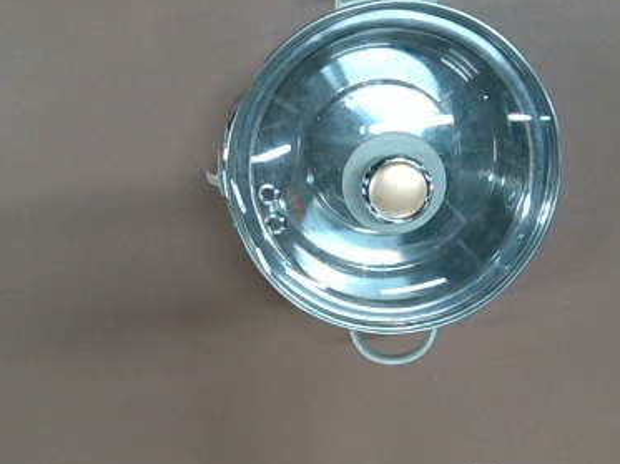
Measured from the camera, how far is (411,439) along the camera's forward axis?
645 mm

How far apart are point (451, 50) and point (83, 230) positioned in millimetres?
371

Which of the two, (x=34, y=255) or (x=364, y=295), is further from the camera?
(x=34, y=255)

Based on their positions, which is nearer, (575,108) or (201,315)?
(575,108)

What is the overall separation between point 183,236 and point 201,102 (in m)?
0.126

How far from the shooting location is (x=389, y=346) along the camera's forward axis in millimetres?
608

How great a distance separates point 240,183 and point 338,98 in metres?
0.117

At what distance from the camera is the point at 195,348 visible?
2.081 ft

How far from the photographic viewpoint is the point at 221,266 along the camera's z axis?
0.614 metres

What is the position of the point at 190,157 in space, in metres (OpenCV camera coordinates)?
(-0.109, -0.068, 0.592)

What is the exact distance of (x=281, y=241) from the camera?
1.608 feet

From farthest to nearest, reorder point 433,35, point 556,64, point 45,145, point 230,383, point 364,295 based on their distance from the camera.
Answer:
point 230,383, point 45,145, point 556,64, point 364,295, point 433,35

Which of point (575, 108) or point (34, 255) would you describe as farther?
point (34, 255)

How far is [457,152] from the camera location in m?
0.528

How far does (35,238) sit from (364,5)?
38.1 cm

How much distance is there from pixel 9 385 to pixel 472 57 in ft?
1.785

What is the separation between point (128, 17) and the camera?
1.858 ft

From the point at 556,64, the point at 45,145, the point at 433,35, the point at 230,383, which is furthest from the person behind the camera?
the point at 230,383

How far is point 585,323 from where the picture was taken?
0.607m

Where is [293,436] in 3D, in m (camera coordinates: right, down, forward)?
(-0.017, 0.209, 0.651)

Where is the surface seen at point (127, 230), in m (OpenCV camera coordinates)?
(-0.173, -0.001, 0.611)

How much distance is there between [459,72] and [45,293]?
43.7cm

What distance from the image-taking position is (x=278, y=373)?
636 mm
